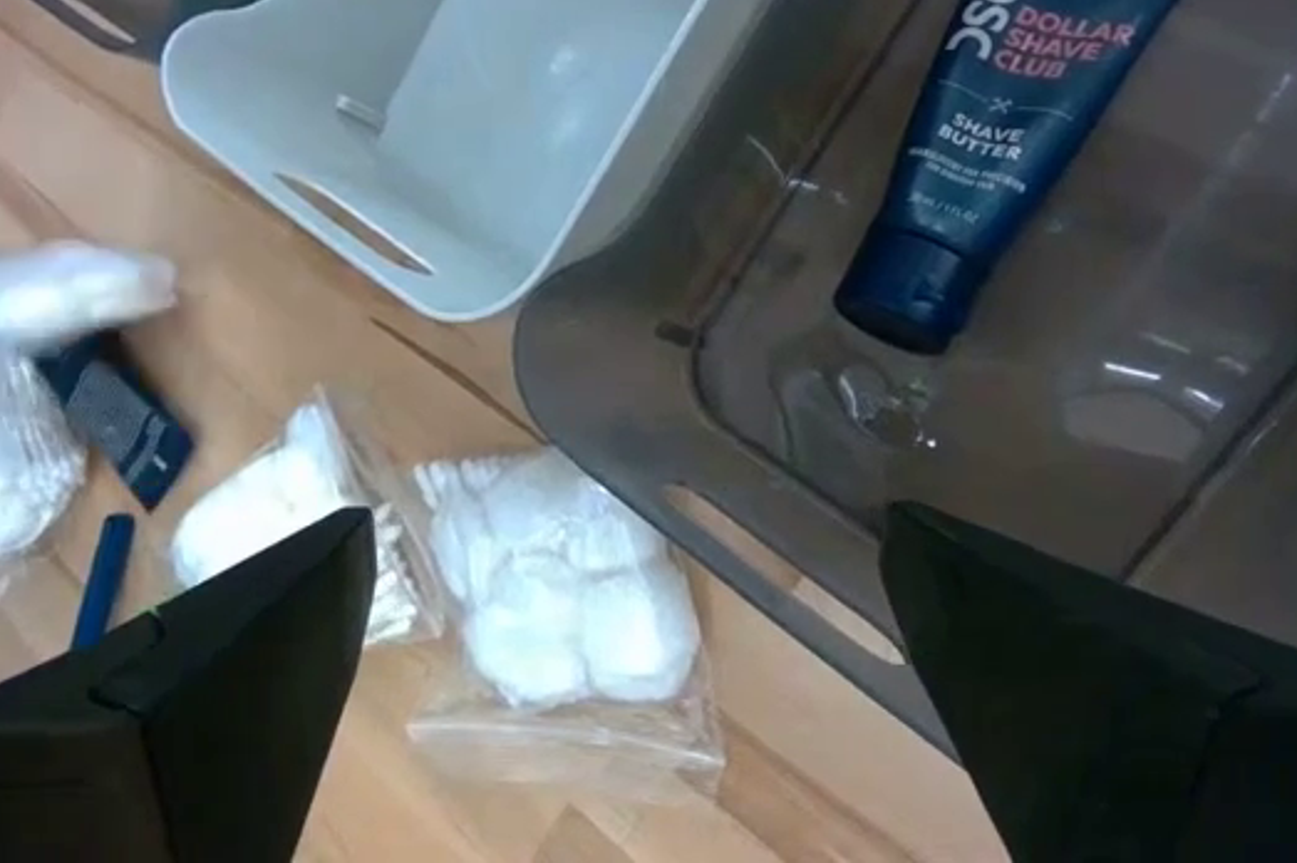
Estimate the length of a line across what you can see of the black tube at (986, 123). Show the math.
True size ≈ 3.7 cm
Edge pixels: (926, 84), (1061, 173)
Apparent size = √((1061 - 926)² + (173 - 84)²) = 162 px
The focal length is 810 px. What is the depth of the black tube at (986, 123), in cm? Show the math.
Depth = focal length × true size / apparent size = 810 × 3.7 / 162 = 18.5 cm
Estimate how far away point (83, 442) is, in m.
0.350
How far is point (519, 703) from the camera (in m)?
0.236
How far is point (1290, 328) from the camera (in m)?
0.173
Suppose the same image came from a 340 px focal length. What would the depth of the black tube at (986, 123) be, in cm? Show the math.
Depth = focal length × true size / apparent size = 340 × 3.7 / 162 = 7.8 cm
